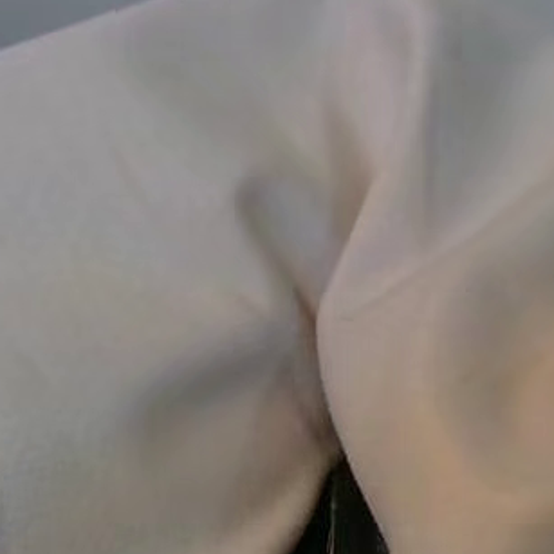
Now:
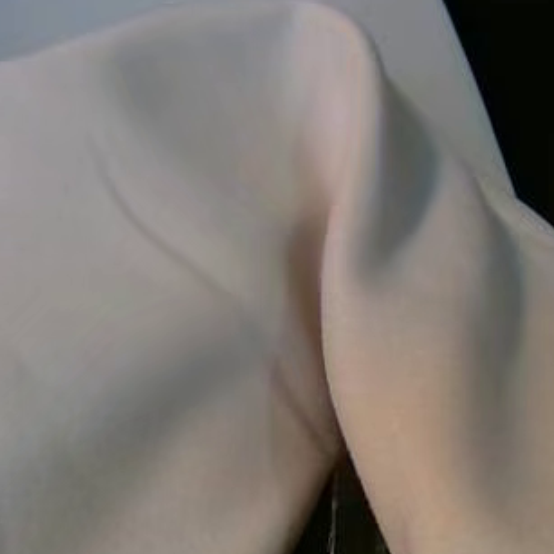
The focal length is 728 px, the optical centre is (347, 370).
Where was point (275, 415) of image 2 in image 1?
moved
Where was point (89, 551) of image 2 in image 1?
moved
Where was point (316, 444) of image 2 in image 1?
moved
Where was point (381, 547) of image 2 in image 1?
on the gripper
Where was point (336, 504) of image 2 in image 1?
on the gripper
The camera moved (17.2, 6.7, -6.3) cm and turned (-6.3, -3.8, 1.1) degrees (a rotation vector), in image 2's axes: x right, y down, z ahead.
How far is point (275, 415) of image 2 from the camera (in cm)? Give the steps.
Match in image 1: it moved, so can't triangulate
Estimated depth ≈ 8.5 cm
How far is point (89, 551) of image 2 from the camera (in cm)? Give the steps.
Match in image 1: it moved, so can't triangulate
Estimated depth ≈ 7.1 cm
